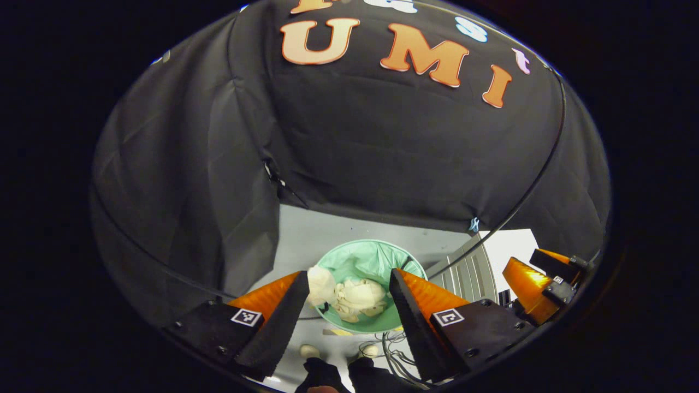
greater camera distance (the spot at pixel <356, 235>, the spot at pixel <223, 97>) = the spot at pixel <356, 235>
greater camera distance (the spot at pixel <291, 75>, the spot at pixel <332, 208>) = the spot at pixel <332, 208>
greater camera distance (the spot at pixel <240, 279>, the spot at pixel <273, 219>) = the spot at pixel <273, 219>
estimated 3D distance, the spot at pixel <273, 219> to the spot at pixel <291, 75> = 94.3 cm
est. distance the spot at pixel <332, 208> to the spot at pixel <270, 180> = 46.6 cm
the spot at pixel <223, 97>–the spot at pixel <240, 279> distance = 106.6 cm
